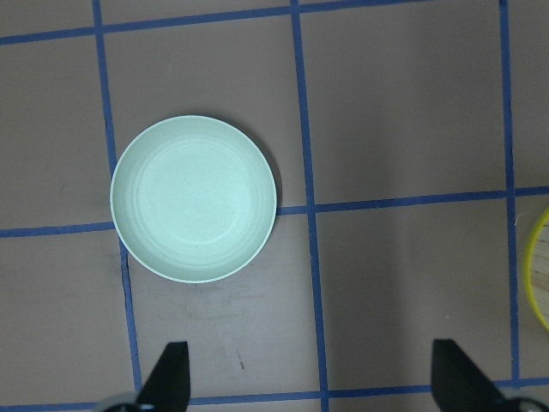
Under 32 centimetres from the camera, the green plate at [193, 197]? no
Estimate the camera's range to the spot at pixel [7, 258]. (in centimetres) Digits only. 51.6
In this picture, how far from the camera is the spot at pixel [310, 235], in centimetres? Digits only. 49.7
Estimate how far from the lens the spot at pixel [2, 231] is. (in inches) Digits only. 20.2
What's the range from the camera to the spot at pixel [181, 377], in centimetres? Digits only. 13.6
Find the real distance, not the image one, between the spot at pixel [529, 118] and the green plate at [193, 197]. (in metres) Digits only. 0.421
